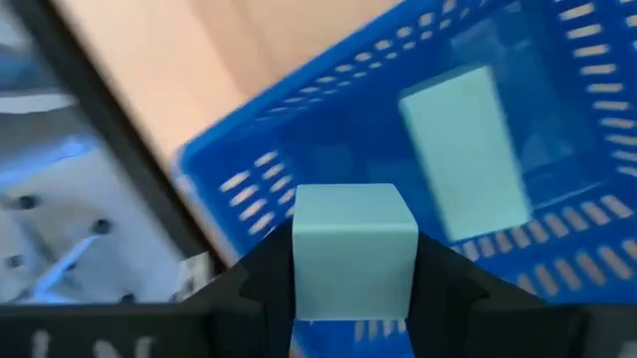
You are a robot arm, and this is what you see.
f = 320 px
- I need the width of the pale mint green toy block seen at (354, 228). Report lengths in cm.
- about 3.1 cm
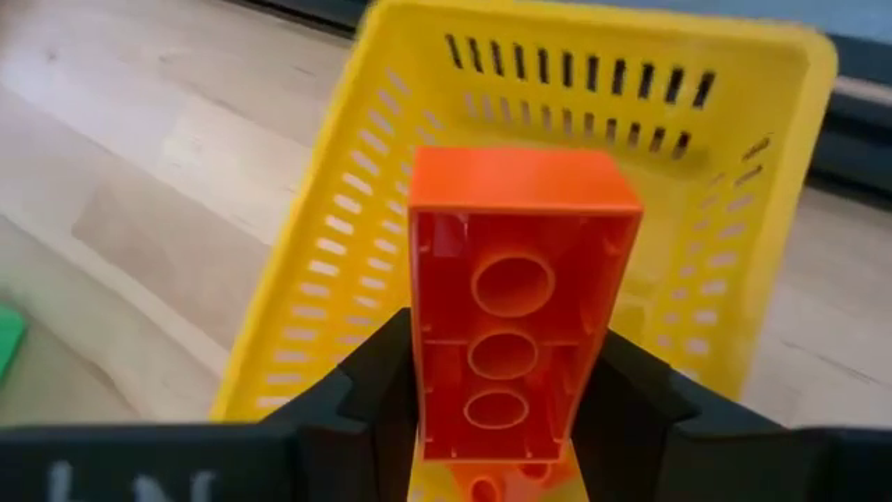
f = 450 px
- I need the width of the orange block seen at (524, 215). Report lengths in cm.
- about 3.0 cm
